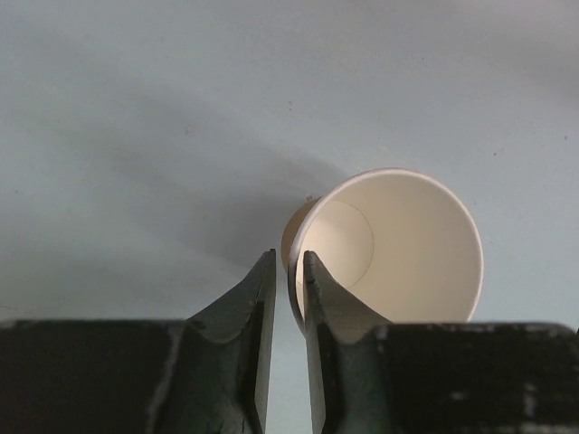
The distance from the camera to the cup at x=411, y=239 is 19.1 centimetres.
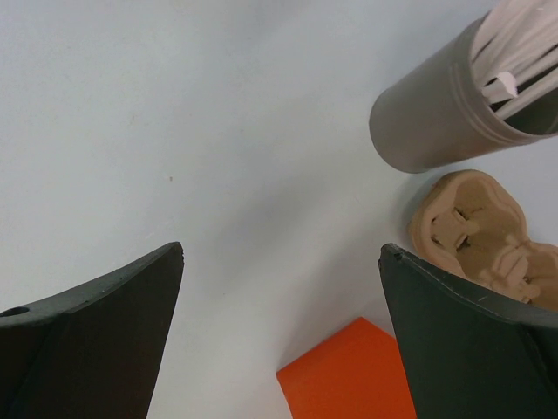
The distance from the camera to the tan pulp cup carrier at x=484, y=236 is 36.2 centimetres.
